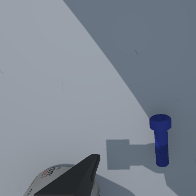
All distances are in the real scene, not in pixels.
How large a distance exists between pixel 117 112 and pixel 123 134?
0.023 metres

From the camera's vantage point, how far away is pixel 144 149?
0.182 metres

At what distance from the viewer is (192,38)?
0.146 meters

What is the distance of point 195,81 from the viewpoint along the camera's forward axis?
155 mm

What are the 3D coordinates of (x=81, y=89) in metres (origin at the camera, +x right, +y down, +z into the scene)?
(-0.012, -0.007, 0.174)

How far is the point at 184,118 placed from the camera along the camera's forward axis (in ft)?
0.548

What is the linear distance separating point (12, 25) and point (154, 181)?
0.183m

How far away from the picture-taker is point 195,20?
0.464ft

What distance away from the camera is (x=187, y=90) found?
159mm

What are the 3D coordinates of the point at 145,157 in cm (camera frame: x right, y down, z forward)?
(4.5, 5.7, 18.5)

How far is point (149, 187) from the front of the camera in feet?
0.637

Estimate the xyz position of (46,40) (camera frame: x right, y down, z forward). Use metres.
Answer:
(-0.038, -0.044, 0.166)

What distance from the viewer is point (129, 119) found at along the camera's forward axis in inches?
6.91

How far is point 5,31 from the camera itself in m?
0.169
